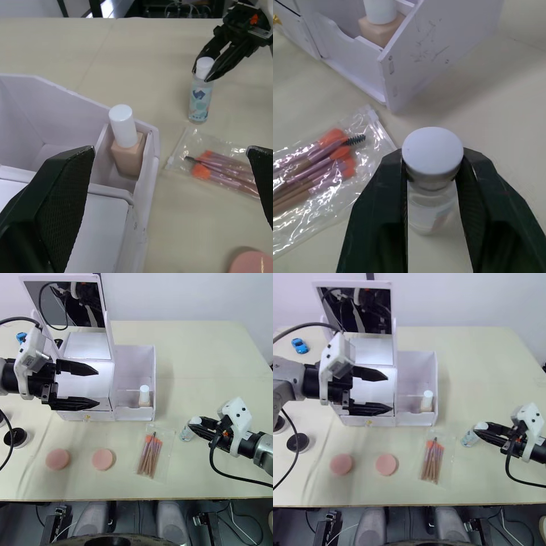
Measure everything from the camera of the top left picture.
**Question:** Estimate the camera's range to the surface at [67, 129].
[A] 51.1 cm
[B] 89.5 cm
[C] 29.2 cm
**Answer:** [C] 29.2 cm

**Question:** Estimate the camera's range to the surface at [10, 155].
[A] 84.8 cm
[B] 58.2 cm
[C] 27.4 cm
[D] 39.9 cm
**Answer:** [C] 27.4 cm

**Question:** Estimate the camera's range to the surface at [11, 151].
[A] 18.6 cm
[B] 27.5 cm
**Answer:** [B] 27.5 cm

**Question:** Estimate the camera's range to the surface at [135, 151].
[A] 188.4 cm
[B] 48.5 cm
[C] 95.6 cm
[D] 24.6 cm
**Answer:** [D] 24.6 cm

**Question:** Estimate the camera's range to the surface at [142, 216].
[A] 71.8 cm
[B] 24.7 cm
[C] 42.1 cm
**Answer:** [B] 24.7 cm

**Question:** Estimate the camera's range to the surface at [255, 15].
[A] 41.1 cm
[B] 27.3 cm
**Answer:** [B] 27.3 cm

